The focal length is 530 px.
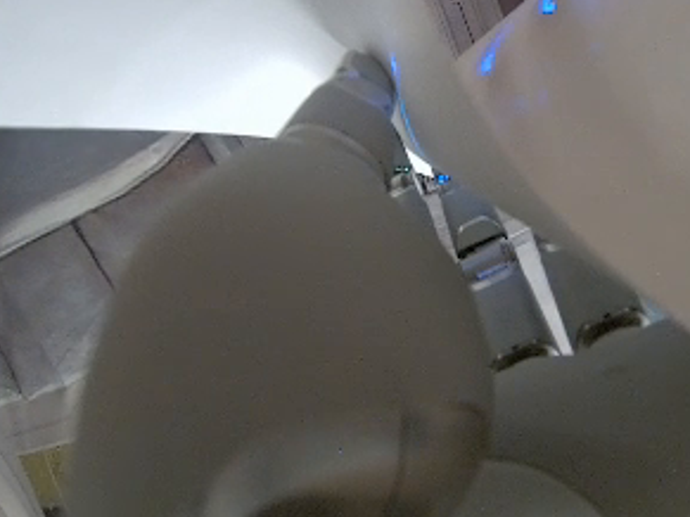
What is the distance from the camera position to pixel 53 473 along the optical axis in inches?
29.30

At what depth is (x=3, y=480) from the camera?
31.96 inches

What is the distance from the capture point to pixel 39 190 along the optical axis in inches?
24.85

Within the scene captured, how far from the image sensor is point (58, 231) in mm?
641

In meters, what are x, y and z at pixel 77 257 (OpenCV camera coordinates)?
(-0.282, -0.004, 0.647)

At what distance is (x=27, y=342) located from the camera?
0.692 meters

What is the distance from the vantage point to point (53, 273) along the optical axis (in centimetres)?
65.4

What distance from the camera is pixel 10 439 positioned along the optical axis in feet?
2.575

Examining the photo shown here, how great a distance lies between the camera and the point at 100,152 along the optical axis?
2.028 feet

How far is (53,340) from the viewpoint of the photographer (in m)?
0.674
